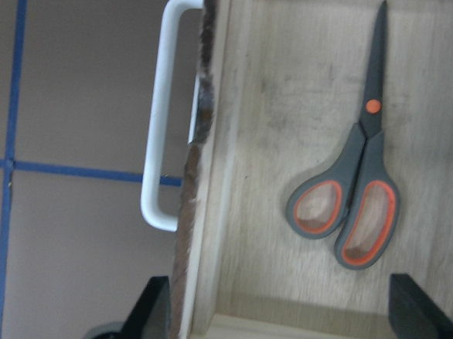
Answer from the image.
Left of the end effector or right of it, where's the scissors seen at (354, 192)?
right
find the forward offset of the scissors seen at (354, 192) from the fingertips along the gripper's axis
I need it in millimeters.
106 millimeters
